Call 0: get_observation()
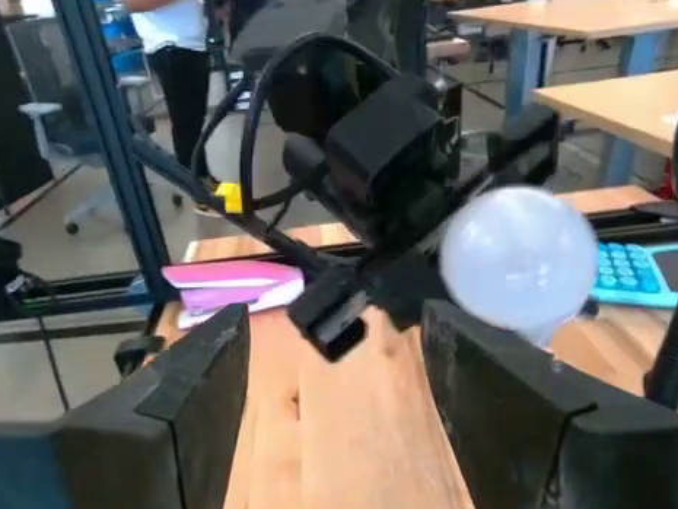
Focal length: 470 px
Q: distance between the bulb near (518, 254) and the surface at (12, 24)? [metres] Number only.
3.361
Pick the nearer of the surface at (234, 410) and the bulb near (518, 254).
surface at (234, 410)
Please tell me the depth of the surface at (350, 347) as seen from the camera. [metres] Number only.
0.279
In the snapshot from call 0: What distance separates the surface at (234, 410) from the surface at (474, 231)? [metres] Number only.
0.144
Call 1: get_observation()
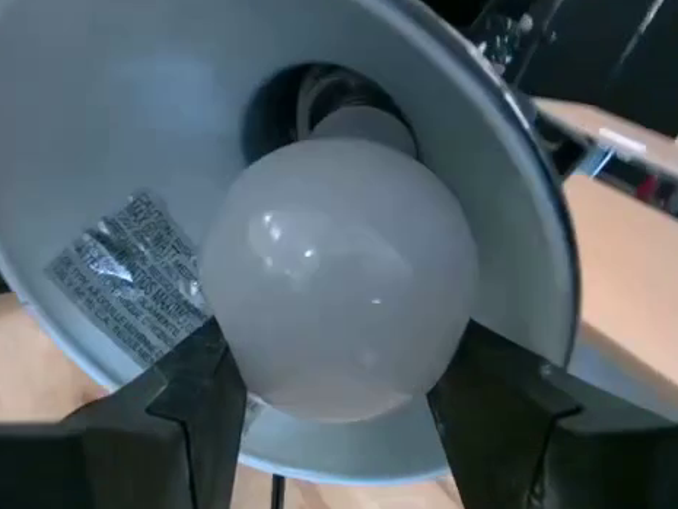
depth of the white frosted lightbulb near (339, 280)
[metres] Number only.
0.075
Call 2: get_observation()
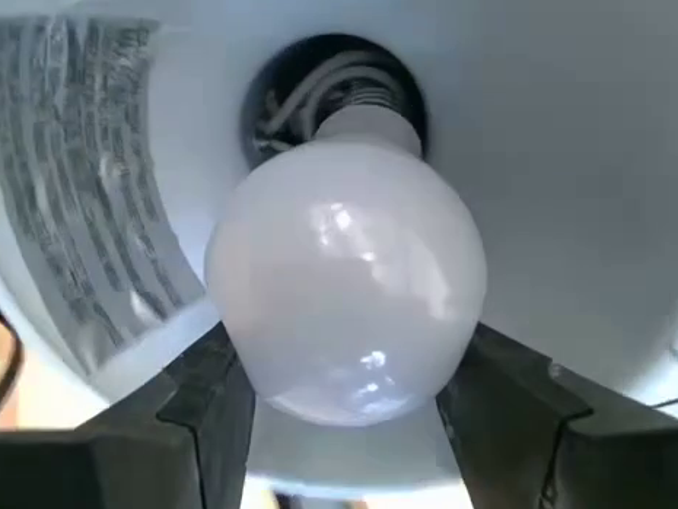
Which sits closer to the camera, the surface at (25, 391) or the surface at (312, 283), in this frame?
surface at (312, 283)
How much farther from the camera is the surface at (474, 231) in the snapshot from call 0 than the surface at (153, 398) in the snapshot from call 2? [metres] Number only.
0.141
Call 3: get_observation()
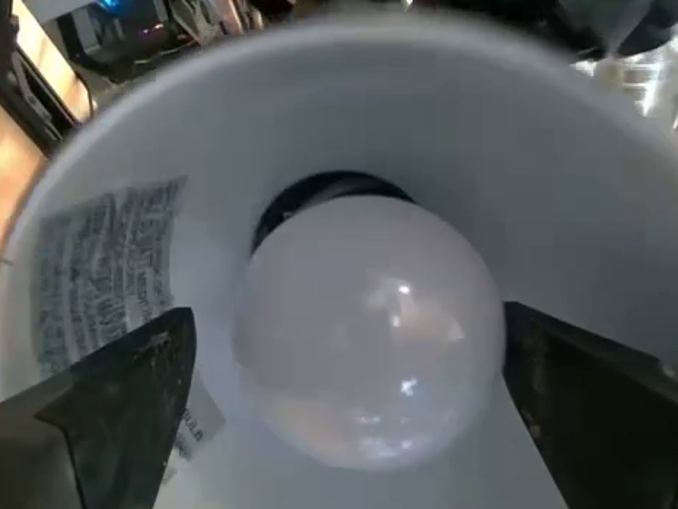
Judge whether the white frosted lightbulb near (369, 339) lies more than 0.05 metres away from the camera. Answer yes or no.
Yes
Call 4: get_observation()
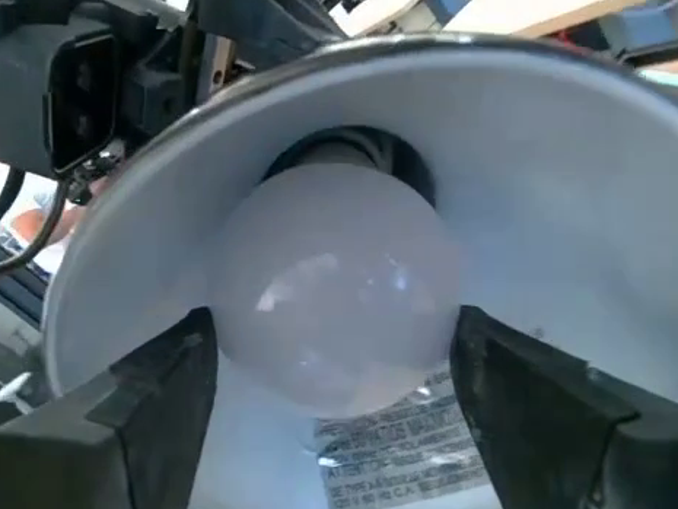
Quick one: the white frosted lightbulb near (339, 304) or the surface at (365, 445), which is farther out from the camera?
surface at (365, 445)
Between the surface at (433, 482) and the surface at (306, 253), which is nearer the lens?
surface at (306, 253)
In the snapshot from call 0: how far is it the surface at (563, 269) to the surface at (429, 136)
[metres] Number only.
0.083
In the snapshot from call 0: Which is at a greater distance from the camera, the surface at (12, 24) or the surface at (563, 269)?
surface at (12, 24)
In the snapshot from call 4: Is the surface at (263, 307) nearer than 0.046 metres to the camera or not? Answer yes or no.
No
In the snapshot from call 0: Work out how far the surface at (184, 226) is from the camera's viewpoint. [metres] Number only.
2.500
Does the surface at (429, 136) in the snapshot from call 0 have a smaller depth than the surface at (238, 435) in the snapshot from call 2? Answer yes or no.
No
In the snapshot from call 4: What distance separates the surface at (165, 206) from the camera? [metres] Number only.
0.099
